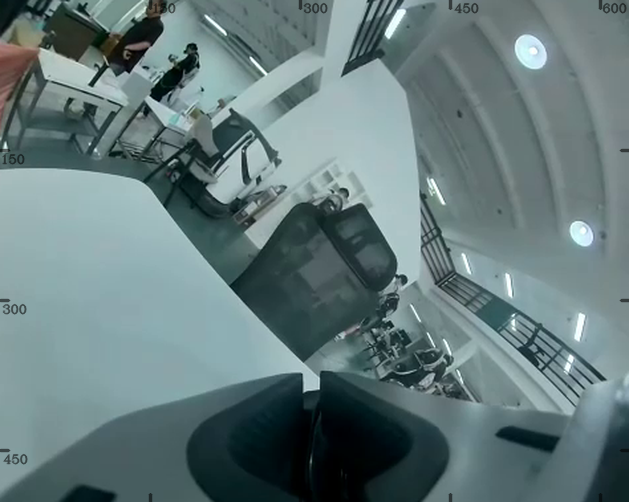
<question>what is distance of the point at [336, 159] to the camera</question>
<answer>10.8 ft</answer>
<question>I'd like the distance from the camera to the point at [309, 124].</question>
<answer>10.4 ft</answer>
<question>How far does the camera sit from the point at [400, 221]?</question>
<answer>11.9 ft</answer>
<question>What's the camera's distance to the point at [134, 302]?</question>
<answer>0.7 ft</answer>
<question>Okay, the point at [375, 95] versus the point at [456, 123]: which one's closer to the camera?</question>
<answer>The point at [375, 95]</answer>
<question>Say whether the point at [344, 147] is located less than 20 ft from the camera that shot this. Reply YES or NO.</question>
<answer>YES</answer>
